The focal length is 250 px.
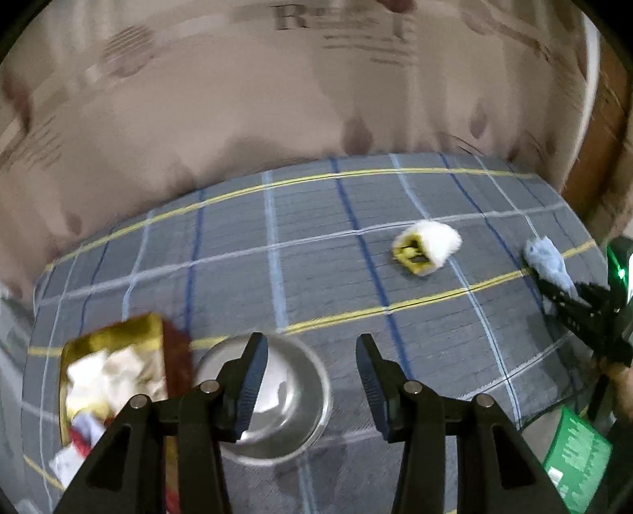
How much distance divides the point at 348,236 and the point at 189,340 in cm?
21.2

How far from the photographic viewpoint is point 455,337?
20.5 centimetres

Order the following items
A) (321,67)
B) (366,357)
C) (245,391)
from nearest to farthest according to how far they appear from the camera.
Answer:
(245,391) → (366,357) → (321,67)

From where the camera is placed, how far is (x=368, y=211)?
31.8 cm

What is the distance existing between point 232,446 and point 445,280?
25.7cm

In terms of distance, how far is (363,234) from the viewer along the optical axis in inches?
11.57

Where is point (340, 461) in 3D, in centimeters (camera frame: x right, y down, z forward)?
(2.0, 15.9, 14.5)

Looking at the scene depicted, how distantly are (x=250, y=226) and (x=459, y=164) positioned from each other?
14.91 inches

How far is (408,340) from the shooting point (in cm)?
20.9

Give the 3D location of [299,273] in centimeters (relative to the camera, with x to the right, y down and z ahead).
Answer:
(-1.9, 1.7, 26.4)

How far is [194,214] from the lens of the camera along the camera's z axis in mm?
333

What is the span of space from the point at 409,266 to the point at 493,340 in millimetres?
123

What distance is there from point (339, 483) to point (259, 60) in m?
0.450

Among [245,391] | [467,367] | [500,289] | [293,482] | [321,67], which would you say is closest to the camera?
[245,391]

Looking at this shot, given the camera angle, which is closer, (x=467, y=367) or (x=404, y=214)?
(x=467, y=367)

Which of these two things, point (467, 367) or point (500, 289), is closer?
point (467, 367)

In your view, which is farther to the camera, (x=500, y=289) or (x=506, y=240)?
(x=506, y=240)

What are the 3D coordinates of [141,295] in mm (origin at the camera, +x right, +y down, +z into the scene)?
(-221, 45, 256)

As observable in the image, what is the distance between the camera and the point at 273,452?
0.461 ft

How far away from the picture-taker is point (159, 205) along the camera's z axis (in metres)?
0.352

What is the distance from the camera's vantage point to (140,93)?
211 mm

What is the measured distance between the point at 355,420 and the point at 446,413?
132 millimetres

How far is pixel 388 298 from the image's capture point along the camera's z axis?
23.8cm
